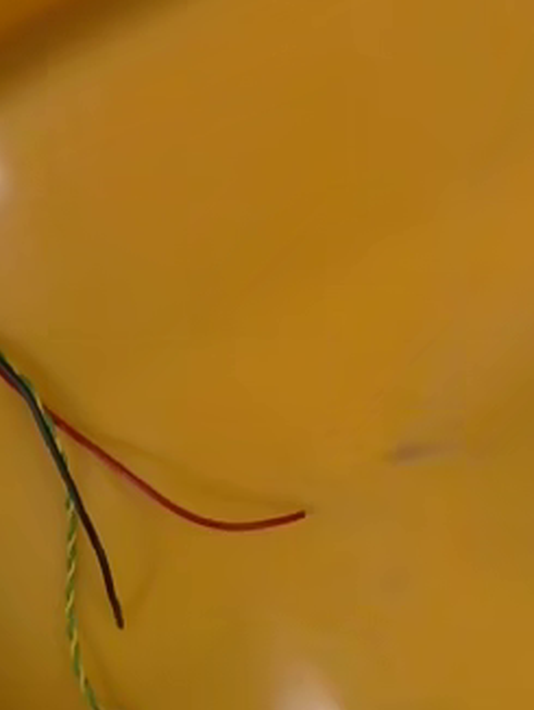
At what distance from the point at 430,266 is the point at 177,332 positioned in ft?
0.20

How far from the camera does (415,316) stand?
0.20 m

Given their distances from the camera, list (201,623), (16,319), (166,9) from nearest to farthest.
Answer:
(166,9) → (16,319) → (201,623)

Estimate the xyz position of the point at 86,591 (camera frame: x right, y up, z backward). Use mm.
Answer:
(-46, -61, -222)

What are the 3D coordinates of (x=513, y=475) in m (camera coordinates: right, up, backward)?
(0.059, -0.029, -0.206)

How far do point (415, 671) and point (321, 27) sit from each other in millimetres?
160

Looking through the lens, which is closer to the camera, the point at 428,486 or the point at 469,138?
the point at 469,138

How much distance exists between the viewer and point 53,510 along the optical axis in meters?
0.21

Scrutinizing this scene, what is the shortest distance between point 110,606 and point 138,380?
0.06 metres

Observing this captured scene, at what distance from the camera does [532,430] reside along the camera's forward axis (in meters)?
0.20

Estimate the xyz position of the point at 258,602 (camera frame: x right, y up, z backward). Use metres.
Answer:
(-0.002, -0.063, -0.220)

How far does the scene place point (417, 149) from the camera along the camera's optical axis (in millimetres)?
185

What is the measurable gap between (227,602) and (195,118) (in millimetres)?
120

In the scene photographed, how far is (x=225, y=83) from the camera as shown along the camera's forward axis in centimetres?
18.3

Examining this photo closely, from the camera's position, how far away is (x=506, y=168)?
0.18 metres

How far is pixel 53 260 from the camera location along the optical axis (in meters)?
0.20

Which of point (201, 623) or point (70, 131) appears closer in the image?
point (70, 131)

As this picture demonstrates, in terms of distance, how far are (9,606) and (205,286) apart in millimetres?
101

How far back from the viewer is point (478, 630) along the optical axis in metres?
0.22

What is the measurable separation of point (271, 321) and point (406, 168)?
0.04m

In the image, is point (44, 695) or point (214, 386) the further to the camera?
point (44, 695)

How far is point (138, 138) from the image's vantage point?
0.19 m

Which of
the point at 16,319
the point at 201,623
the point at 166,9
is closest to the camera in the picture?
the point at 166,9
